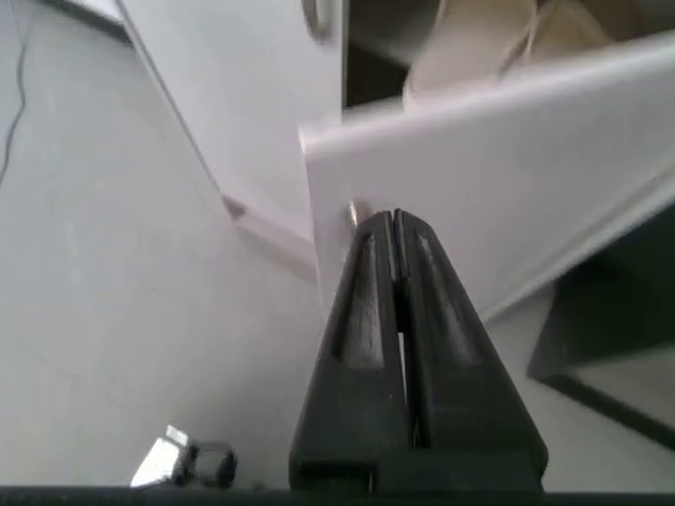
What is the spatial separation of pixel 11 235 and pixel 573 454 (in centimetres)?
131.3

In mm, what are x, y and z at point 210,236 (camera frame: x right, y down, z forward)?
(-288, -36, 1057)

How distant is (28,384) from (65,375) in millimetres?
78

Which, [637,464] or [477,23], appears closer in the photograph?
[477,23]

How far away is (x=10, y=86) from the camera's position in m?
1.234

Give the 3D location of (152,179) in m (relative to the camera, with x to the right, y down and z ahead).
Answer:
(-0.440, -0.176, 1.116)

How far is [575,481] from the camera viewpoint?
2.866 feet

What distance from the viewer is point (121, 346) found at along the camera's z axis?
1010 mm

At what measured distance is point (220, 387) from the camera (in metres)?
0.971

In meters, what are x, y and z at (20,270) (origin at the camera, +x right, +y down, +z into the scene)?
(-0.718, 0.040, 1.072)

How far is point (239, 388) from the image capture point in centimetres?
96.6

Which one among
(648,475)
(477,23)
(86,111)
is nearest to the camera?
(477,23)

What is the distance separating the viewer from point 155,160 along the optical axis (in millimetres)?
1132

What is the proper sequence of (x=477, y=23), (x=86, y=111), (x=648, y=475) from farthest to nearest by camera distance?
(x=86, y=111) > (x=648, y=475) > (x=477, y=23)

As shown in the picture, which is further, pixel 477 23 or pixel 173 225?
pixel 173 225

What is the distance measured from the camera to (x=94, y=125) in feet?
3.856

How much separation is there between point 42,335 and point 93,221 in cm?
27.1

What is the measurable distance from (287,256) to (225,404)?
335 mm

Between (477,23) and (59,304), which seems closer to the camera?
(477,23)

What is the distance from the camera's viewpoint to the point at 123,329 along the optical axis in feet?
3.341

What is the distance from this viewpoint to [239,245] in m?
1.039

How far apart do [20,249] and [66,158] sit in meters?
0.243

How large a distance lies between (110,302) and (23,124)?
548 mm
